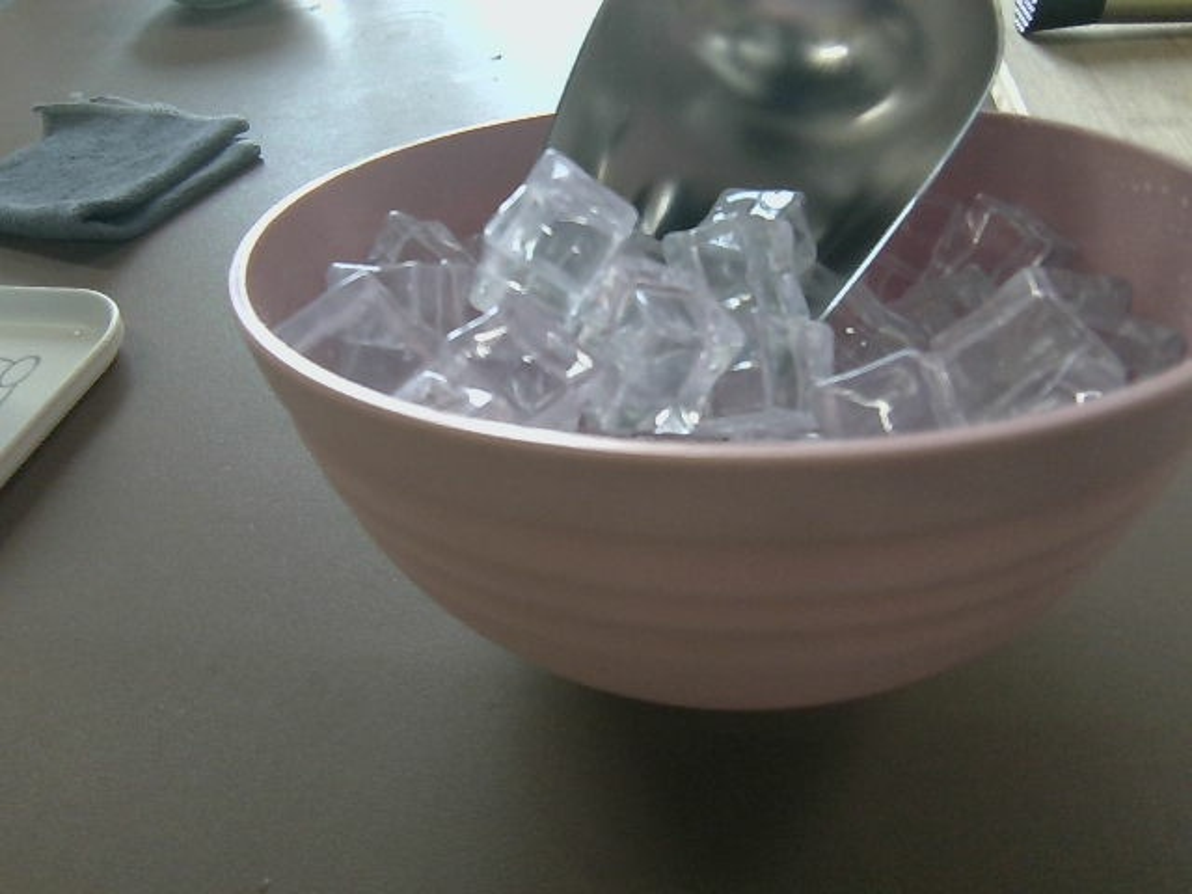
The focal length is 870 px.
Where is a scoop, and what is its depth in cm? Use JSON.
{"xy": [839, 101], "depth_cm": 21.3}
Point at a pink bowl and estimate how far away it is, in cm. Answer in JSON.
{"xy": [710, 576], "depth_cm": 11.4}
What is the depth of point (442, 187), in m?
0.227
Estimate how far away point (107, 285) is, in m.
0.375
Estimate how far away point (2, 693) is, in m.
0.232
